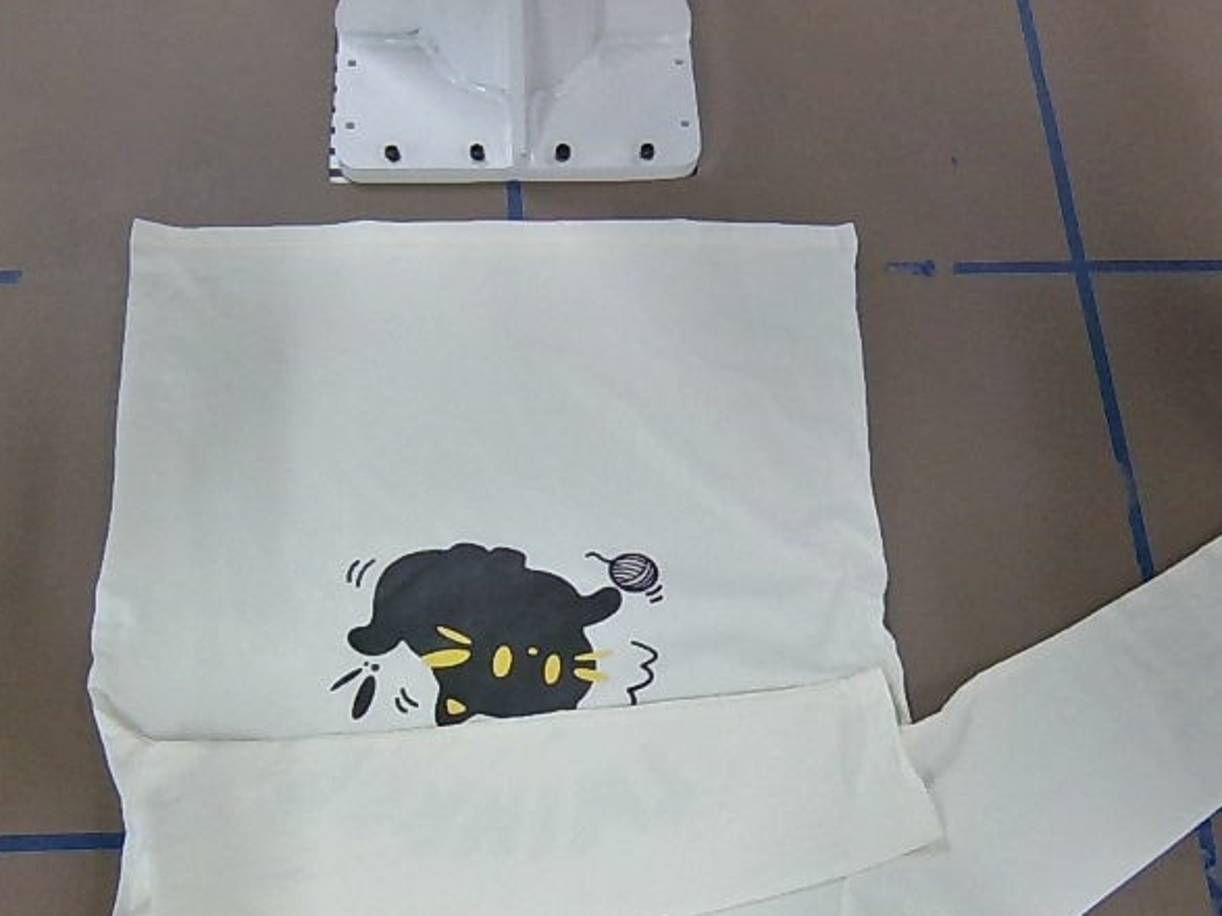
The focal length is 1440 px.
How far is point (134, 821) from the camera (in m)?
0.812
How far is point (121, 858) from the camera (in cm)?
81.0
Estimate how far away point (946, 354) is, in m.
0.988
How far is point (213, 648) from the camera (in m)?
0.869
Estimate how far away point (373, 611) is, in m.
0.879
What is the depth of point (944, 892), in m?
0.811
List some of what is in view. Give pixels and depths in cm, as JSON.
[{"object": "cream long-sleeve cat shirt", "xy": [519, 760], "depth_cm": 84.1}]
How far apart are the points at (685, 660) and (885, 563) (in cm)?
14.8
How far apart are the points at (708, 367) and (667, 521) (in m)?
0.124
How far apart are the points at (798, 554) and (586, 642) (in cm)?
14.9
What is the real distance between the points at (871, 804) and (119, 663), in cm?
45.3
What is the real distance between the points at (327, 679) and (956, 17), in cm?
72.3
